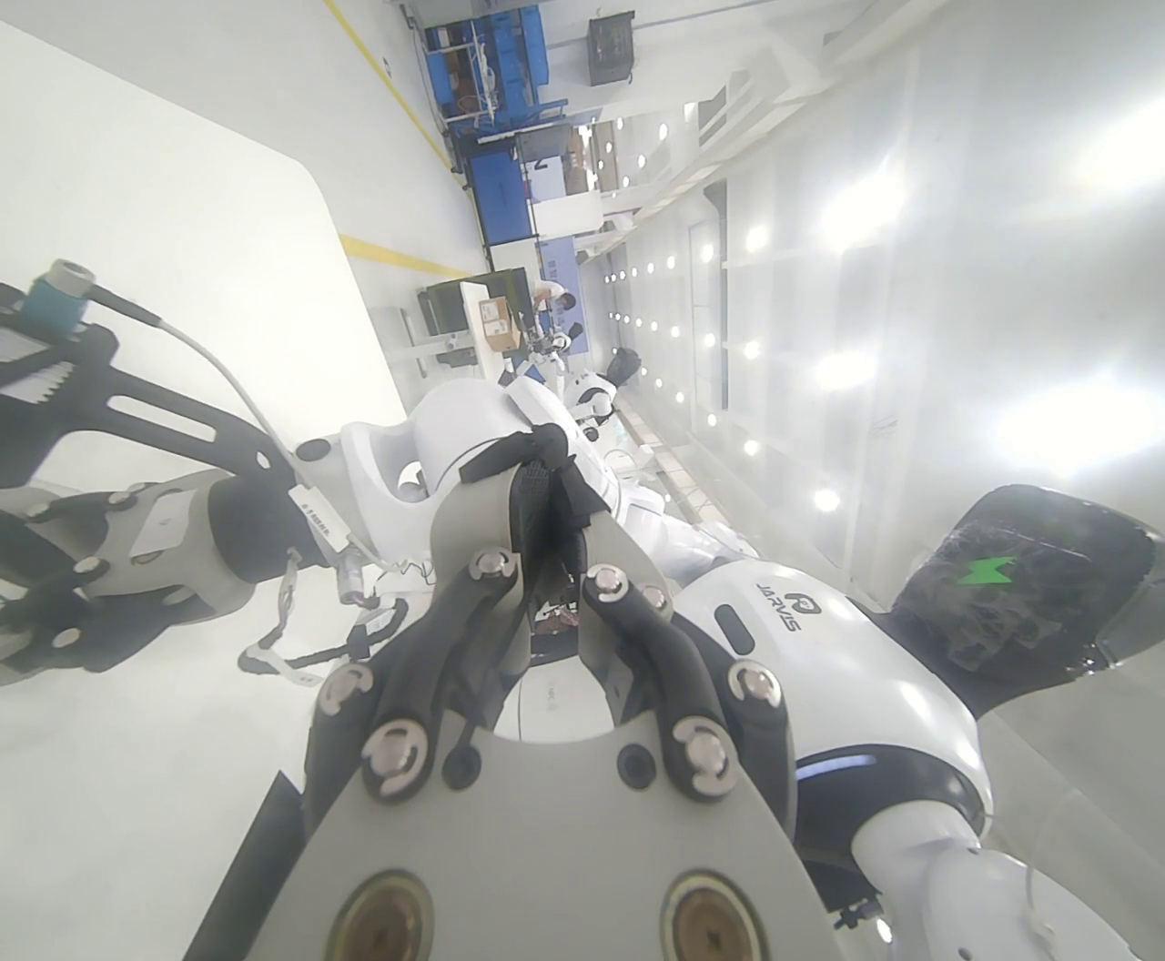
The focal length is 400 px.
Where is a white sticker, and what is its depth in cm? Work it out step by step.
Location: (167, 521)
Edges: (152, 552), (183, 490)
Apparent size = √((183 - 152)² + (552 - 490)²) = 69 px
Actual size ≈ 3.2 cm
Distance from the camera = focal length × actual size / apparent size = 400 × 3.2 / 69 = 18.6 cm
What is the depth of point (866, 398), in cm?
424.7
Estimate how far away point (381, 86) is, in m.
3.187
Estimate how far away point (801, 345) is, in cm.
485.9
